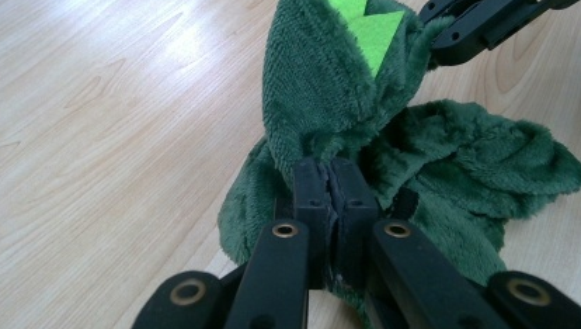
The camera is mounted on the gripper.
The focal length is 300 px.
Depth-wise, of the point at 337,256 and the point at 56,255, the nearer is the point at 337,256.
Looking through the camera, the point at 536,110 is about 0.208 meters away.
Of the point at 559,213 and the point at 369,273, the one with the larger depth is the point at 559,213.
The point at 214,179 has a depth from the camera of 0.194 meters.
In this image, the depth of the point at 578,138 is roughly 0.196 meters.
